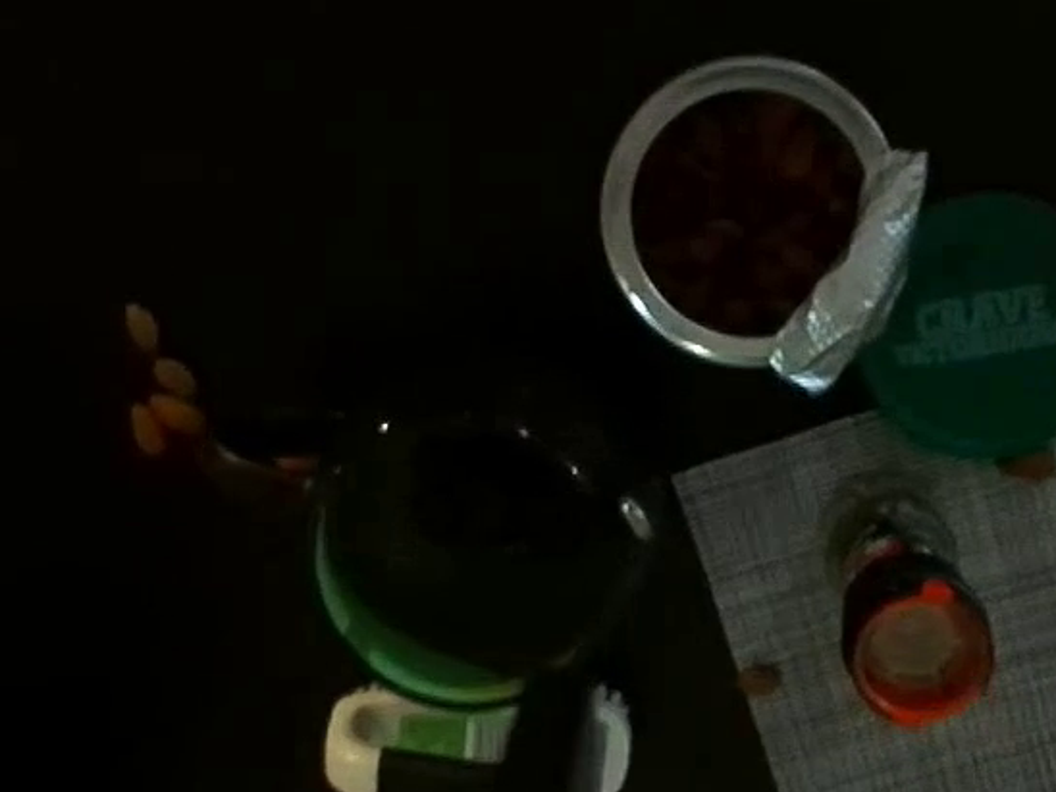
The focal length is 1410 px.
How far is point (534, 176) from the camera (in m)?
0.458
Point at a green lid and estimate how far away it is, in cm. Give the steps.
Location: (993, 322)
Opposite edges: (942, 454), (1054, 209)
Apparent size = √((1054 - 942)² + (454 - 209)²) = 269 px
Real size ≈ 8.7 cm
Depth = focal length · real size / apparent size = 1410 · 8.7 / 269 = 45.6 cm
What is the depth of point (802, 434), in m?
0.486
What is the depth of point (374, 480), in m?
0.403
